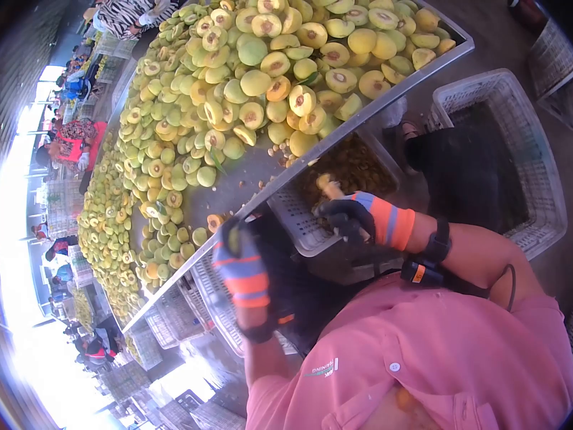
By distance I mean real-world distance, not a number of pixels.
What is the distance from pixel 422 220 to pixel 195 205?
610mm

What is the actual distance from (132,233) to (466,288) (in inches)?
50.63

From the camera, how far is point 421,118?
0.676 metres

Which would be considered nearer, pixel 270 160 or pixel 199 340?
pixel 270 160

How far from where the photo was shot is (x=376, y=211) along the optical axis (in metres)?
0.300

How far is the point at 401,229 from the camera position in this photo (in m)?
0.290

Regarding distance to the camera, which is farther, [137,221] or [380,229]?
[137,221]

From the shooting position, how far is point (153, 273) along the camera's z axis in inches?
27.76

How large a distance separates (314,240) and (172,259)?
48.0 centimetres

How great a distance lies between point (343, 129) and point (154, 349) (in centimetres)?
281.9

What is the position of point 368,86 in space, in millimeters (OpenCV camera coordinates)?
(153, -247, 347)

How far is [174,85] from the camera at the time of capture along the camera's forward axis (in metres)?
0.478

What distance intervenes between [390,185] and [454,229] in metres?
0.496

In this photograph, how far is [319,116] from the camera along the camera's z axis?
0.382m

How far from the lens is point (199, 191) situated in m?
0.629

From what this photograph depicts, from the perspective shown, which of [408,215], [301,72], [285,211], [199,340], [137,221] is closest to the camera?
[408,215]

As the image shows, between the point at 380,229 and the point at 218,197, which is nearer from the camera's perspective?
the point at 380,229

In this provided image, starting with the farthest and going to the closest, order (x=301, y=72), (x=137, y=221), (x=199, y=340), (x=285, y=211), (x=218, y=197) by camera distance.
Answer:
(x=199, y=340) → (x=137, y=221) → (x=285, y=211) → (x=218, y=197) → (x=301, y=72)

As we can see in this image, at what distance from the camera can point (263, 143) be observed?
510mm

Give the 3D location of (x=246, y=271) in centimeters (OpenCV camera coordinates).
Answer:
(-5.9, 8.3, 31.1)

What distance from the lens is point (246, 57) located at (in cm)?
33.4

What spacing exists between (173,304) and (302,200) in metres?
1.041

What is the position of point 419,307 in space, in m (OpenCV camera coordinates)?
(0.166, 0.113, 0.221)
